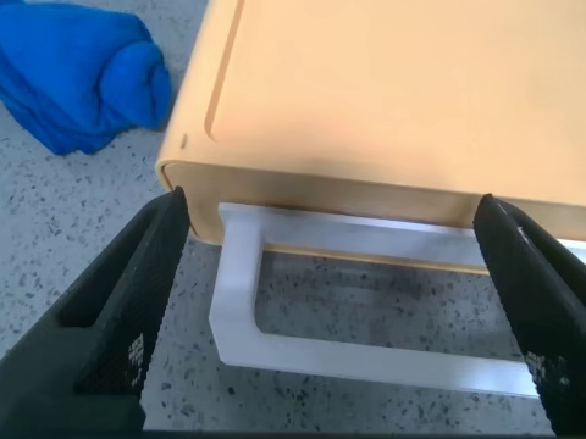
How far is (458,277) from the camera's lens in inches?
7.69

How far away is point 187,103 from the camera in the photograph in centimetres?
14.3

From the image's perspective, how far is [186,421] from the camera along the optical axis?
16.6 cm

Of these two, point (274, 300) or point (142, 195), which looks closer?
point (274, 300)

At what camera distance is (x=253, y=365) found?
138 millimetres

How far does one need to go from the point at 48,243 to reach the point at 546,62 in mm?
244

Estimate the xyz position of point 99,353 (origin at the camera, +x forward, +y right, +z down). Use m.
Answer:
(0.072, -0.035, 0.024)

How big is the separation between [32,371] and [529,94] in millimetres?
180

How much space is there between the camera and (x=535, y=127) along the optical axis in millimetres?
146

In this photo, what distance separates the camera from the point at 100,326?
0.077m

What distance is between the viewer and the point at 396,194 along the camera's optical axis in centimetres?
13.1

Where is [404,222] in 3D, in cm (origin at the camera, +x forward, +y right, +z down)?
(14.7, 4.2, 0.1)

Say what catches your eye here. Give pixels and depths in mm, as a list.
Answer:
- white loop handle (371, 354): 139 mm

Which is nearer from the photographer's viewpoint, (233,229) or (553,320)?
(553,320)

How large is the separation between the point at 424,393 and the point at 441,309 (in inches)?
1.57

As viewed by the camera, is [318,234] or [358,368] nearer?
[358,368]

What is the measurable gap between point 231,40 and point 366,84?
0.057 m

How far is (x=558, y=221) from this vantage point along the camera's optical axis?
0.134 m
